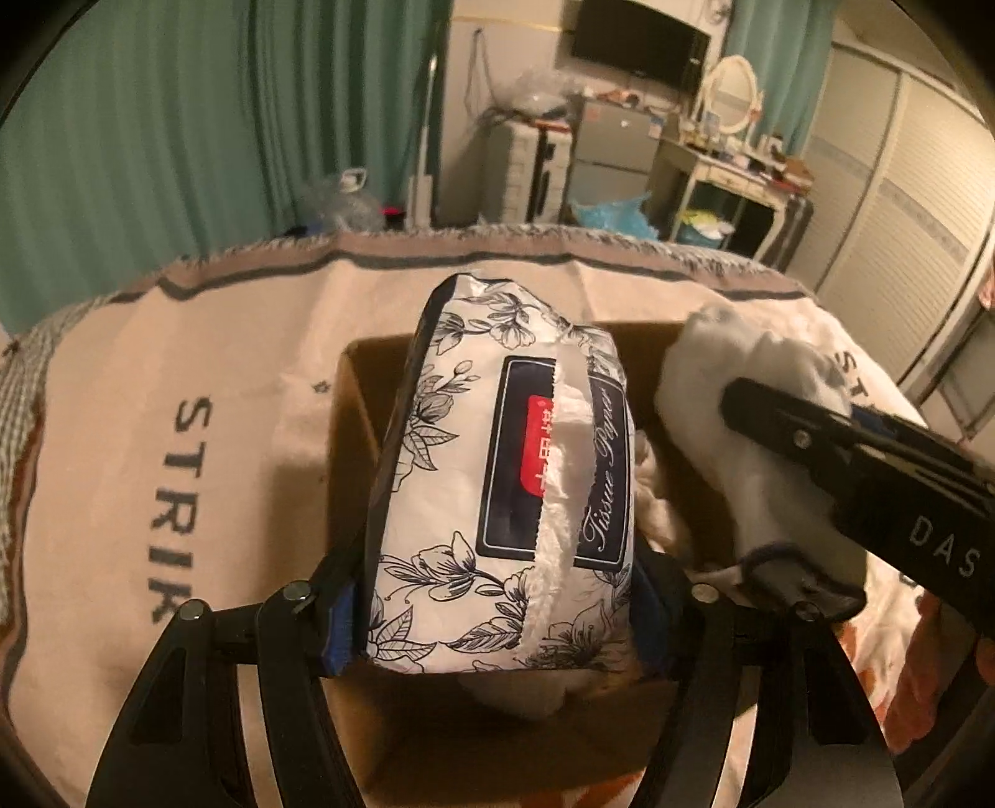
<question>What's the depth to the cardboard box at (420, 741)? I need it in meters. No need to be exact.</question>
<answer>It's about 0.15 m away.</answer>
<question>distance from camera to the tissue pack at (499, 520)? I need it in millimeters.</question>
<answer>80 mm or so.</answer>
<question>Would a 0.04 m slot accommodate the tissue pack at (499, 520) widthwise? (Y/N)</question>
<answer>N</answer>
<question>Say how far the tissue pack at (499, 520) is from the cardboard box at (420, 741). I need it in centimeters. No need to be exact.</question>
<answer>Best guess: 17 cm.</answer>
